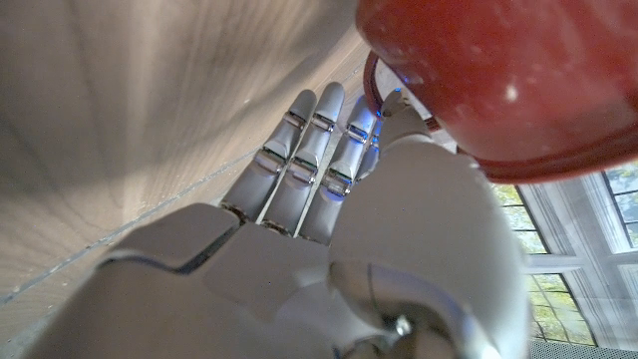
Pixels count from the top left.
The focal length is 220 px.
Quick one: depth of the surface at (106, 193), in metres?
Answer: Depth: 0.112 m.
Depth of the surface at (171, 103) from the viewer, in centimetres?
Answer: Depth: 8.5 cm.
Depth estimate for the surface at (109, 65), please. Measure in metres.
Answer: Approximately 0.054 m.
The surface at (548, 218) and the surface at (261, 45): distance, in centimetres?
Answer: Roughly 65.4 cm.
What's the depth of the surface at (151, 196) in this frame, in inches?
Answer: 6.4 in or so.
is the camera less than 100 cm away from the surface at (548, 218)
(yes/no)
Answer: yes
